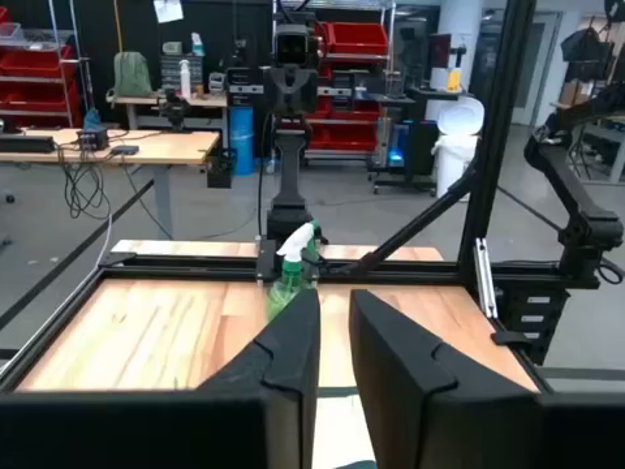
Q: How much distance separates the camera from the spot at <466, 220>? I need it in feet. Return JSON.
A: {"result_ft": 3}
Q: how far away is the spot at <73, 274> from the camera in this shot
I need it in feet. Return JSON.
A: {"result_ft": 8}
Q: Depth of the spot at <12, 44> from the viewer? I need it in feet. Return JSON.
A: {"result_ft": 13}
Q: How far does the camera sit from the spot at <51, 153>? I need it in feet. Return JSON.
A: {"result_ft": 6}
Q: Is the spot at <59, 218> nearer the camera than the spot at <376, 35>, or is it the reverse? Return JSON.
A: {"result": "spot at <59, 218>"}
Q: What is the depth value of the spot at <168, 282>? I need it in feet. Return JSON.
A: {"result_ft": 3}
